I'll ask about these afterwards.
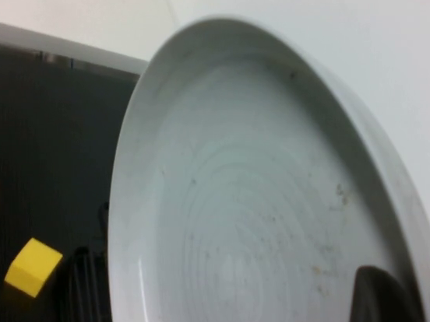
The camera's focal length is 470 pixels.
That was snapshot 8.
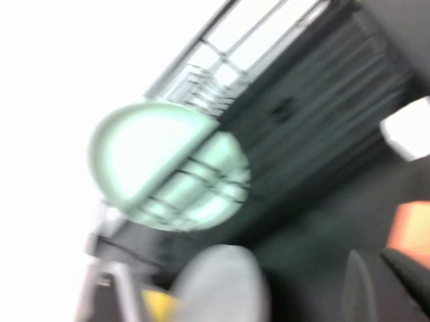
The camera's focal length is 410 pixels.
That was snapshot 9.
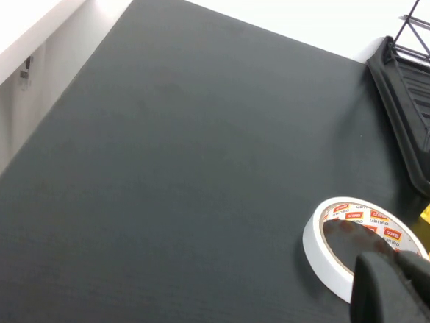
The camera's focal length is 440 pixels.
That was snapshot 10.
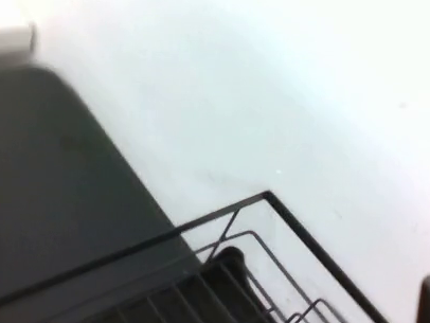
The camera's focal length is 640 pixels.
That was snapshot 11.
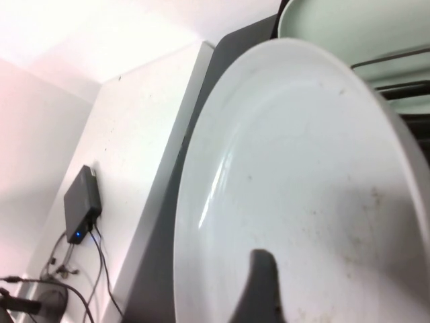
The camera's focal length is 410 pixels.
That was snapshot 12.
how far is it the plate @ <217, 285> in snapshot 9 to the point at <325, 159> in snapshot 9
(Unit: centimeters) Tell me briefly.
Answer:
Somewhere around 19.3 cm.
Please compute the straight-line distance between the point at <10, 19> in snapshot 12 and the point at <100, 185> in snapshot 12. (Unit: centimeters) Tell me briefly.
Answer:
Estimated: 45.3 cm.
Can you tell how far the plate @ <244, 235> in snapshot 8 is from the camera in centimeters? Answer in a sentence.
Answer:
I'd estimate 19.7 cm.
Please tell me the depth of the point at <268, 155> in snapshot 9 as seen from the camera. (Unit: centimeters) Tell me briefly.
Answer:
53.5 cm.
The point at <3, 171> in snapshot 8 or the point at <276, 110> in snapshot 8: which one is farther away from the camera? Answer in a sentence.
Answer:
The point at <3, 171> in snapshot 8 is further.
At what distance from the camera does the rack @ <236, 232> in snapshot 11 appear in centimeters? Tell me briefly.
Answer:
62.0 cm.
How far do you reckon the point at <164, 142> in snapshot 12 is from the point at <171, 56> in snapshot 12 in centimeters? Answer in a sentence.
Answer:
I'd say 22.6 cm.
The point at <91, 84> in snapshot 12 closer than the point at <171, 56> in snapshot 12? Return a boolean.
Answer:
False
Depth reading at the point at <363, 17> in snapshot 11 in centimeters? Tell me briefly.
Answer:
43.0 cm.
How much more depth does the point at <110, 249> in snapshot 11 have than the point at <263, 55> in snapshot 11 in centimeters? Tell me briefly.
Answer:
10.1 cm more distance.
